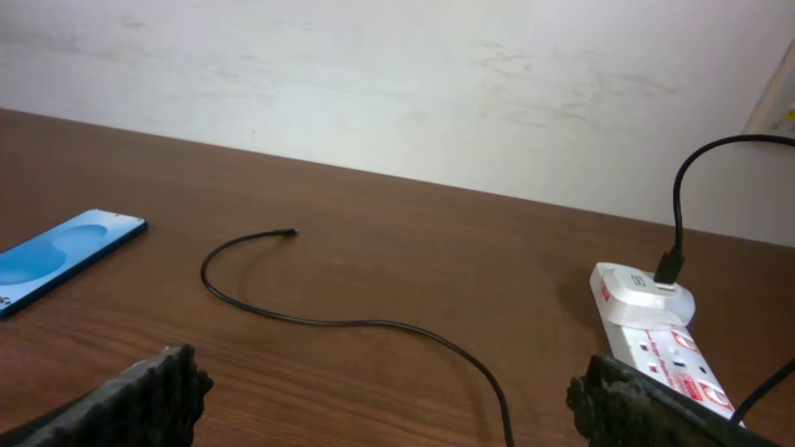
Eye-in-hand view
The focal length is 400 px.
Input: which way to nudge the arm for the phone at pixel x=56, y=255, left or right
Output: left
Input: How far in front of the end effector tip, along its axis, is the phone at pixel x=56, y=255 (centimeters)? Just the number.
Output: 24.9
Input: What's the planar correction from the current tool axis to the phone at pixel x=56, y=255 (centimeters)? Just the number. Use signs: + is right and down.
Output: -31.4, 11.0
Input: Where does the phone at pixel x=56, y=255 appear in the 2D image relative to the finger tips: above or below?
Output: above
